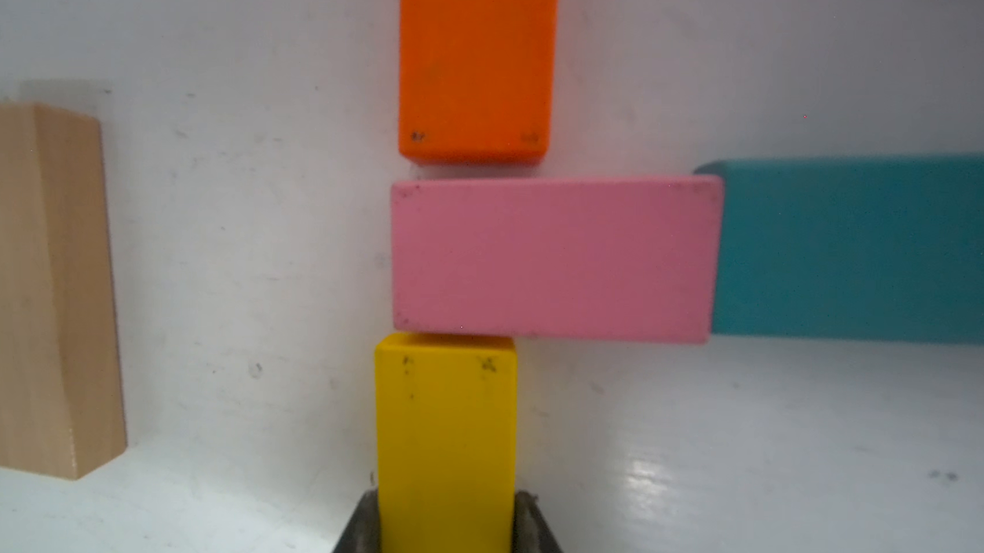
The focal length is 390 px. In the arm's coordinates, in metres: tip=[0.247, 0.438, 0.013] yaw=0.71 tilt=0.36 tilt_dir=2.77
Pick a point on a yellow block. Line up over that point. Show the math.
Yellow block: pixel (446, 422)
Going straight down, the gripper lands at: (458, 517)
Error right in the picture ≈ -0.001 m
Error up in the picture ≈ 0.028 m
Picture right, in the arm's axes = (cos(yaw), sin(yaw)) = (cos(0.71), sin(0.71)) = (0.758, 0.652)
Picture up, in the arm's axes = (-sin(yaw), cos(yaw)) = (-0.652, 0.758)
Move = error right × picture right + error up × picture up = -0.001 × (0.758, 0.652) + 0.028 × (-0.652, 0.758) = (-0.019, 0.021) m
New position = tip + move = (0.247, 0.438) + (-0.019, 0.021) = (0.228, 0.459) m
Distance to move = √((-0.019)² + 0.021²) = 0.028 m
Already lined up (within 0.02 m)? 0.028 ≥ 0.02, so no
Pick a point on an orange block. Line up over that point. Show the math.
Orange block: pixel (475, 55)
Going straight down, the gripper lands at: (458, 517)
Error right in the picture ≈ 0.004 m
Error up in the picture ≈ 0.093 m
Picture right, in the arm's axes = (cos(yaw), sin(yaw)) = (cos(0.71), sin(0.71)) = (0.758, 0.652)
Picture up, in the arm's axes = (-sin(yaw), cos(yaw)) = (-0.652, 0.758)
Move = error right × picture right + error up × picture up = 0.004 × (0.758, 0.652) + 0.093 × (-0.652, 0.758) = (-0.058, 0.073) m
New position = tip + move = (0.247, 0.438) + (-0.058, 0.073) = (0.189, 0.511) m
Distance to move = √((-0.058)² + 0.073²) = 0.093 m
Already lined up (within 0.02 m)? 0.093 ≥ 0.02, so no
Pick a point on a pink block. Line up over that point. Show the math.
Pink block: pixel (550, 260)
Going straight down, the gripper lands at: (458, 517)
Error right in the picture ≈ 0.018 m
Error up in the picture ≈ 0.060 m
Picture right, in the arm's axes = (cos(yaw), sin(yaw)) = (cos(0.71), sin(0.71)) = (0.758, 0.652)
Picture up, in the arm's axes = (-sin(yaw), cos(yaw)) = (-0.652, 0.758)
Move = error right × picture right + error up × picture up = 0.018 × (0.758, 0.652) + 0.060 × (-0.652, 0.758) = (-0.025, 0.057) m
New position = tip + move = (0.247, 0.438) + (-0.025, 0.057) = (0.222, 0.495) m
Distance to move = √((-0.025)² + 0.057²) = 0.062 m
Already lined up (within 0.02 m)? 0.062 ≥ 0.02, so no
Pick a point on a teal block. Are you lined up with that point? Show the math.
Teal block: pixel (857, 249)
Going straight down, the gripper lands at: (458, 517)
Error right in the picture ≈ 0.067 m
Error up in the picture ≈ 0.062 m
Picture right, in the arm's axes = (cos(yaw), sin(yaw)) = (cos(0.71), sin(0.71)) = (0.758, 0.652)
Picture up, in the arm's axes = (-sin(yaw), cos(yaw)) = (-0.652, 0.758)
Move = error right × picture right + error up × picture up = 0.067 × (0.758, 0.652) + 0.062 × (-0.652, 0.758) = (0.010, 0.091) m
New position = tip + move = (0.247, 0.438) + (0.010, 0.091) = (0.257, 0.529) m
Distance to move = √(0.010² + 0.091²) = 0.092 m
Lined up (within 0.02 m)? 0.092 ≥ 0.02, so no
